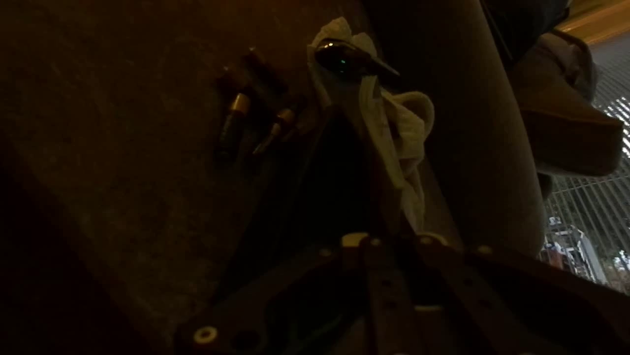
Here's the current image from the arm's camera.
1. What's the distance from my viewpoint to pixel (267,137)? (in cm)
26.2 cm
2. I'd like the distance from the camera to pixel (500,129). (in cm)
64.0 cm
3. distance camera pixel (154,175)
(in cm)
18.9 cm
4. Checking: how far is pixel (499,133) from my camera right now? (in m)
0.641 m
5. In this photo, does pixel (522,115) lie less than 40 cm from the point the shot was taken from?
No
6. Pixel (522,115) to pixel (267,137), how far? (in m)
0.667 m
